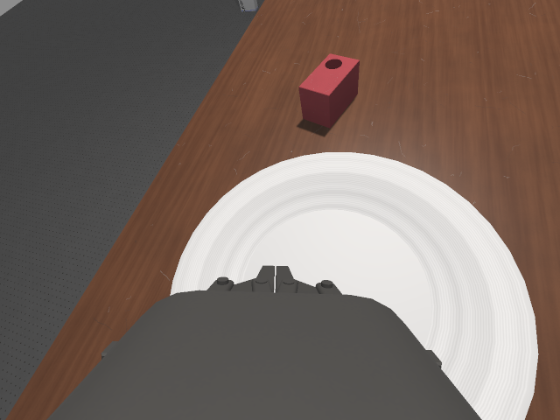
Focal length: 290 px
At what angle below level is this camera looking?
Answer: ~57°
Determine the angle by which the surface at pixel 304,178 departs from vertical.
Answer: ~69°
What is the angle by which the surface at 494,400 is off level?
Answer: ~21°
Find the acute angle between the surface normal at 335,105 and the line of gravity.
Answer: ~90°
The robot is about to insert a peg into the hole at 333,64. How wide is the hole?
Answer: ~0.018 meters
